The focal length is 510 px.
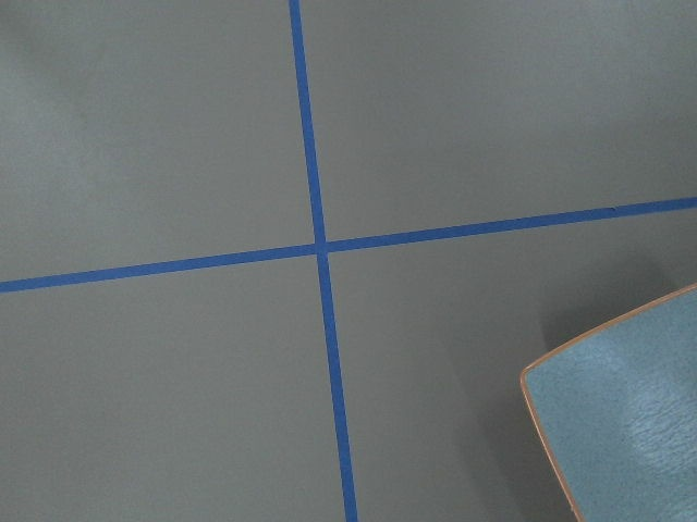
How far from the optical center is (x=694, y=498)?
0.37 m

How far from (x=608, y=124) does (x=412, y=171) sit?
188mm

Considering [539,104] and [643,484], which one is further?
[539,104]

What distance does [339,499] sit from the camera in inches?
16.87

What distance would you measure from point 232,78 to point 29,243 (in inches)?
9.66

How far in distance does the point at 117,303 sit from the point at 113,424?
0.349ft

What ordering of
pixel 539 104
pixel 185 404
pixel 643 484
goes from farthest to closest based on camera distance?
pixel 539 104 > pixel 185 404 > pixel 643 484

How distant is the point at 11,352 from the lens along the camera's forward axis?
45.7 centimetres

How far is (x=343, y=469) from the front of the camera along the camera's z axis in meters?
0.43

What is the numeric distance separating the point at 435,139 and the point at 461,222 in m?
0.08

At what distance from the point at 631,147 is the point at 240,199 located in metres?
0.37

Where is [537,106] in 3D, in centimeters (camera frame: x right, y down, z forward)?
(17.8, -14.8, 47.6)

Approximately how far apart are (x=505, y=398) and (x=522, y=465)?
0.185 feet

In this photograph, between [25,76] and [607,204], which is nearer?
[607,204]

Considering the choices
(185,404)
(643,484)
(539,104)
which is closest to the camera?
(643,484)

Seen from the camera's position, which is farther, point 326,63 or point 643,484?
point 326,63

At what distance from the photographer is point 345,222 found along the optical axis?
0.47 m

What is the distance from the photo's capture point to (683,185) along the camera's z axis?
460 millimetres

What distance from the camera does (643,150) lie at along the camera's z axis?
1.530 feet

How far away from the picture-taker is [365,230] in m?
0.46

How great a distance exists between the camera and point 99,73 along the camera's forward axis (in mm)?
495

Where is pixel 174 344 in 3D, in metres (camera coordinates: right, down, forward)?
(-0.156, 0.073, 0.453)

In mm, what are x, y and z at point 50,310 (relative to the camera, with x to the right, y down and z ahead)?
(-272, 43, 461)
